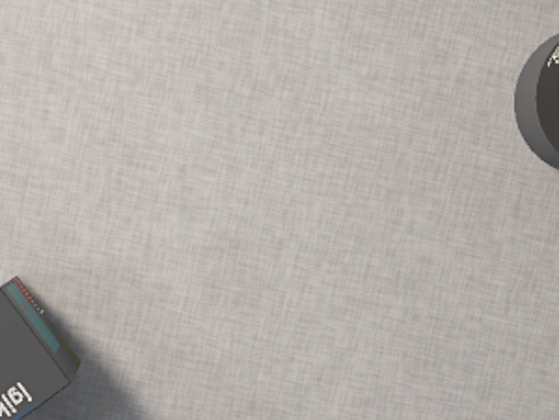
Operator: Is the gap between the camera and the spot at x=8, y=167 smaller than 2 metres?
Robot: yes
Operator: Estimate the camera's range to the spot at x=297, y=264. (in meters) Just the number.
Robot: 0.677
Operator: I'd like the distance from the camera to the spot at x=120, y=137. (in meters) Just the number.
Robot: 0.664
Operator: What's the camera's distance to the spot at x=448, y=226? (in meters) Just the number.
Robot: 0.686
